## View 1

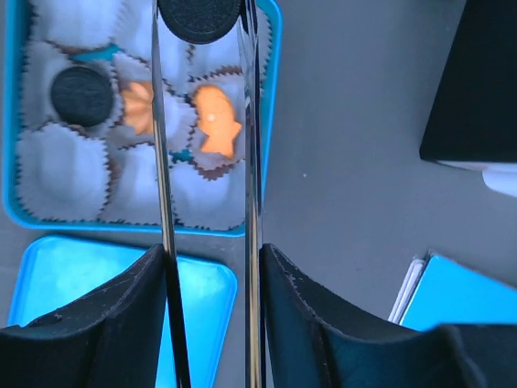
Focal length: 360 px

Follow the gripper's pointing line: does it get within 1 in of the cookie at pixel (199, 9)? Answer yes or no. no
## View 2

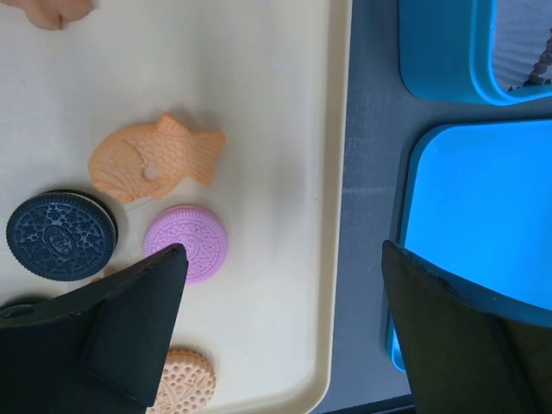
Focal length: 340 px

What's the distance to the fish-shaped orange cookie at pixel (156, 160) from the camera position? 6.1 in
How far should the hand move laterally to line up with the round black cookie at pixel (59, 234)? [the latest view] 4.1 in to the left
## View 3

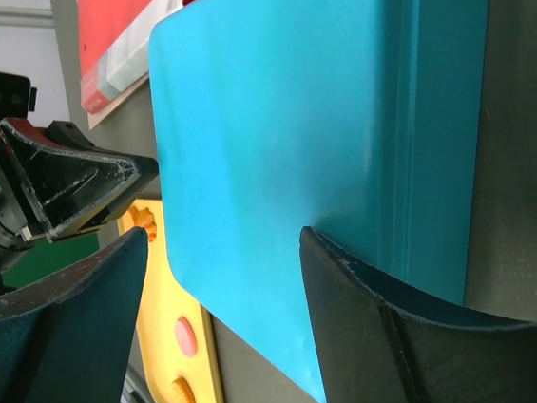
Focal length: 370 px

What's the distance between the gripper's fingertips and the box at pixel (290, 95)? 2.4 in
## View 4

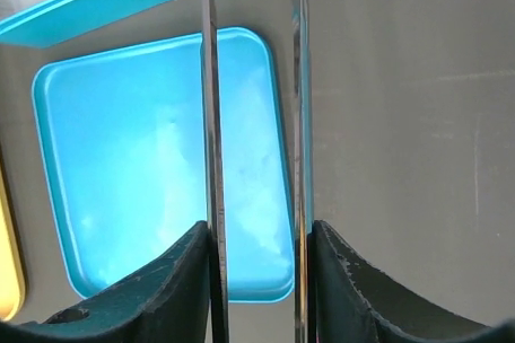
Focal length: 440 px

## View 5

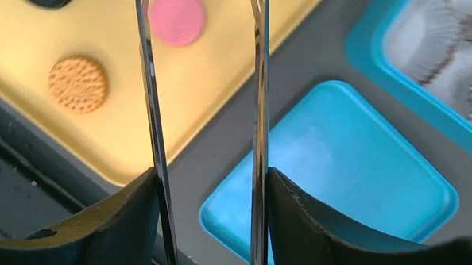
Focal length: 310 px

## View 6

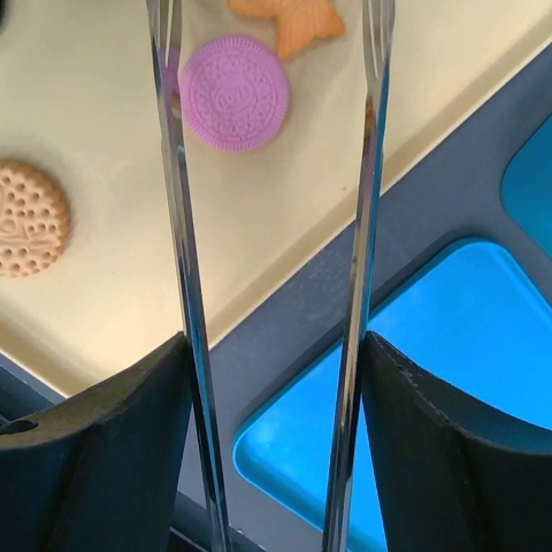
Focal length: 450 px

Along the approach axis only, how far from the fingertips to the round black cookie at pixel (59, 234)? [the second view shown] 0.4 in
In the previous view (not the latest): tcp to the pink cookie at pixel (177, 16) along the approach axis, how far 6.0 in
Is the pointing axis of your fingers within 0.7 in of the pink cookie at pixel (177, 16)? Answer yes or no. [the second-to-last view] no
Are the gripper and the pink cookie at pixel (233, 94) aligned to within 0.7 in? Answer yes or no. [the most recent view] no
